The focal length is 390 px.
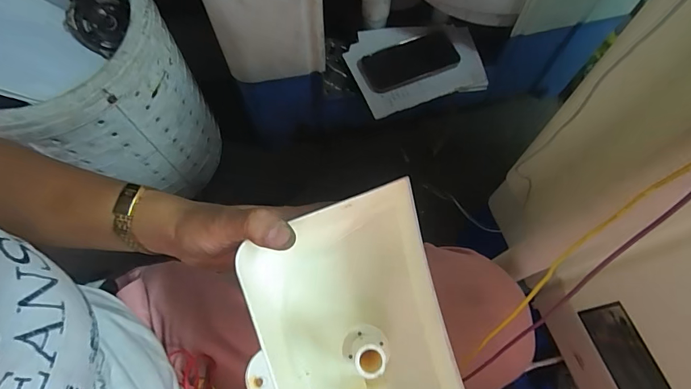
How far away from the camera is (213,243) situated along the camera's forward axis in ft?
0.828

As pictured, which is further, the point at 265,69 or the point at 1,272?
the point at 265,69

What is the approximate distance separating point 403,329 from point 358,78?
0.494 meters

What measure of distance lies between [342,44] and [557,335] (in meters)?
0.589

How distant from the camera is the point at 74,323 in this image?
0.693 ft

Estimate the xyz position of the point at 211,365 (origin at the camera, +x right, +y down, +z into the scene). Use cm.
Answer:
(-12.2, 15.5, 35.4)

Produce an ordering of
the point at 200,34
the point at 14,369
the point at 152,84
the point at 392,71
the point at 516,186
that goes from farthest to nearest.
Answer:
the point at 200,34 → the point at 392,71 → the point at 152,84 → the point at 516,186 → the point at 14,369

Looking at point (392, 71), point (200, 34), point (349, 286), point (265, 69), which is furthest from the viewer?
point (200, 34)

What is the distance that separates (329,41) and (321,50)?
0.181 m

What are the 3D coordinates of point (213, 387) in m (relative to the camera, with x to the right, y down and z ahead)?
(-0.120, 0.175, 0.355)

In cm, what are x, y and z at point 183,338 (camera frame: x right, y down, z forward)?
(-14.8, 13.2, 35.8)

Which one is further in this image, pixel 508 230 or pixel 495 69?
pixel 495 69

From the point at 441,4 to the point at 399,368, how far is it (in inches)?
22.79

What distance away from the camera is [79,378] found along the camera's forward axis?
0.680 ft

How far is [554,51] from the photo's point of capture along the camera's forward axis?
2.345ft

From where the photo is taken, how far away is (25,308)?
193 millimetres

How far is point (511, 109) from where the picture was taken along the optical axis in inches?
32.92

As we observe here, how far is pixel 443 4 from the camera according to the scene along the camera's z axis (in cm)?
63.5

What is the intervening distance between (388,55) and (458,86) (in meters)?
0.135

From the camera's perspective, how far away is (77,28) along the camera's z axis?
0.555 meters

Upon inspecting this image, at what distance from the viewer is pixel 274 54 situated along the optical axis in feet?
1.865

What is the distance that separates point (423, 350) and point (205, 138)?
54.7 cm
